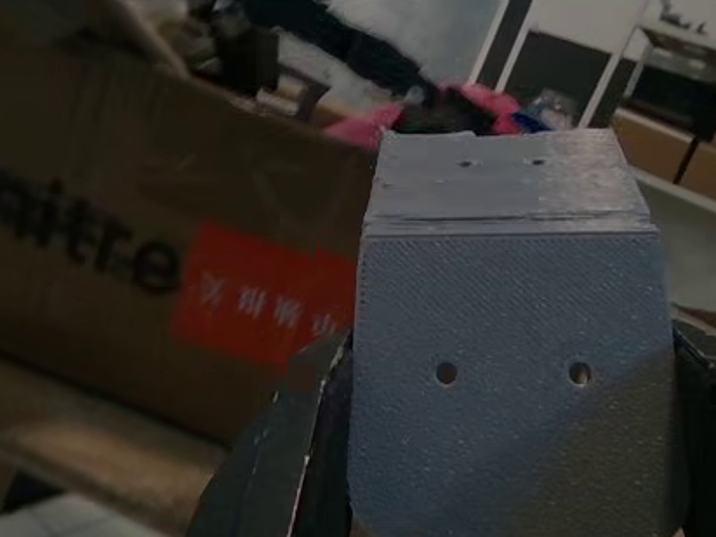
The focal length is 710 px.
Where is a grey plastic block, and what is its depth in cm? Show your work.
Pixel: (515, 421)
Edge pixels: (355, 339), (669, 339)
Apparent size = 669 - 355 = 314 px
Real size: about 4.3 cm
Distance from the camera = focal length * real size / apparent size = 710 * 4.3 / 314 = 9.7 cm
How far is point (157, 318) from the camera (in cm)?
38.8
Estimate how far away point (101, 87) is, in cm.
36.6
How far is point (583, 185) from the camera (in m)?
0.112
